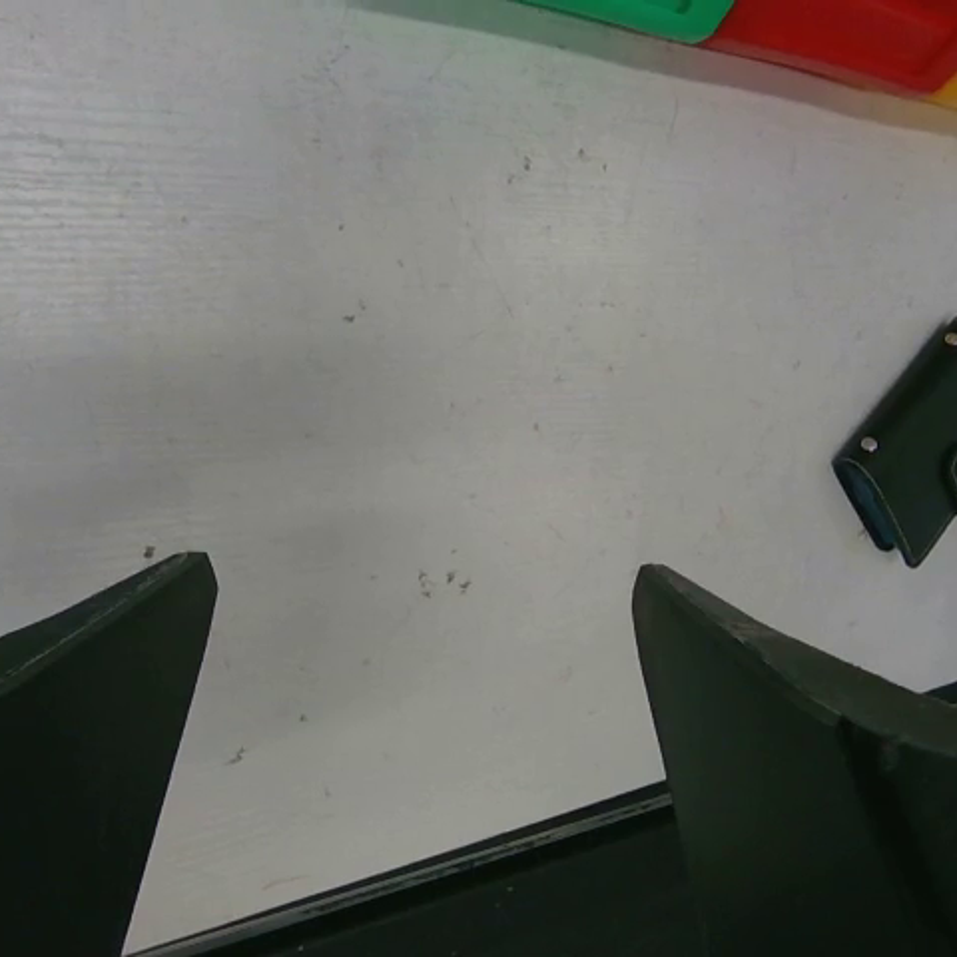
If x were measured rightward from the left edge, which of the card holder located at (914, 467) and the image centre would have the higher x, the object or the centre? the object
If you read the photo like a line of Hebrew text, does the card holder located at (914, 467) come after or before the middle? before
